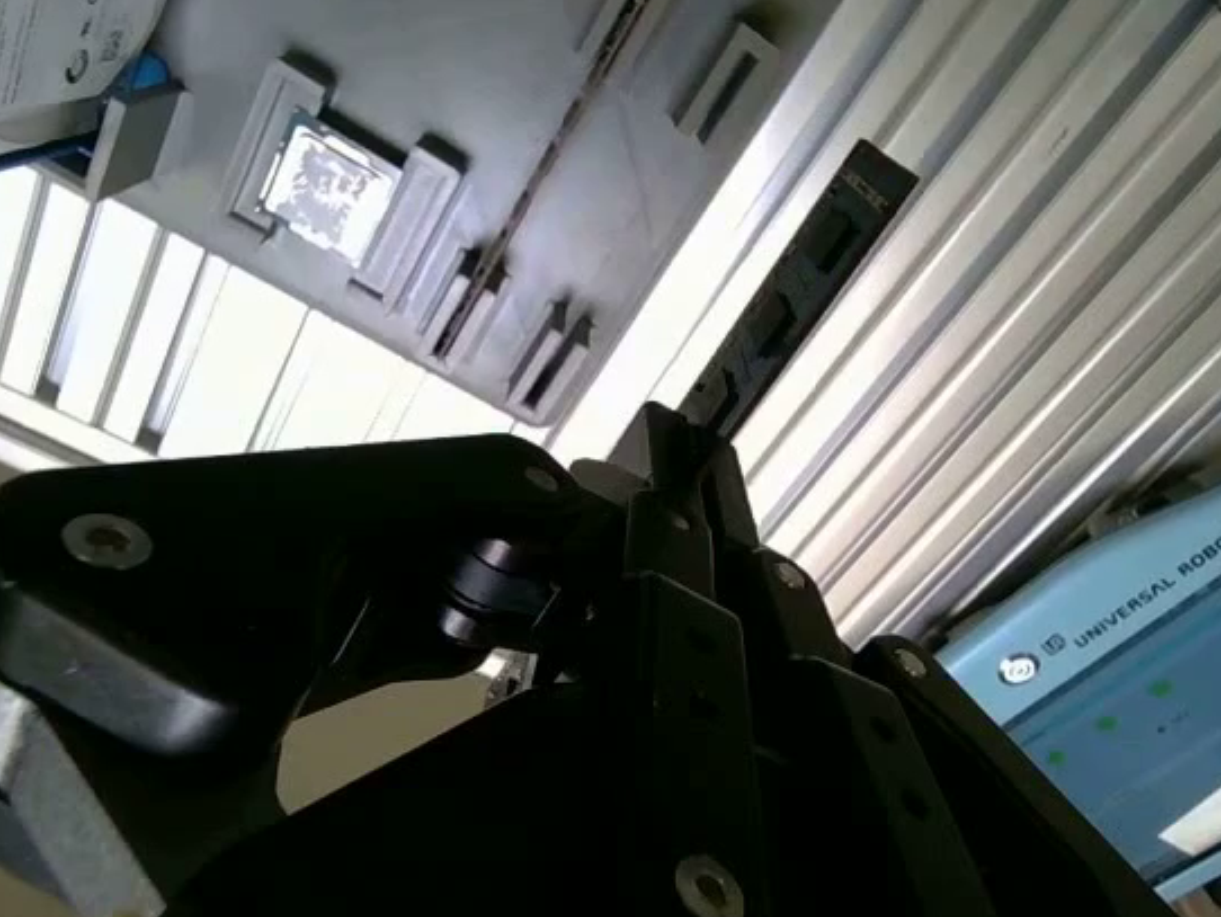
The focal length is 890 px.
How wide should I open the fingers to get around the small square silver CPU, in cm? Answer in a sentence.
I'd estimate 3.7 centimetres.
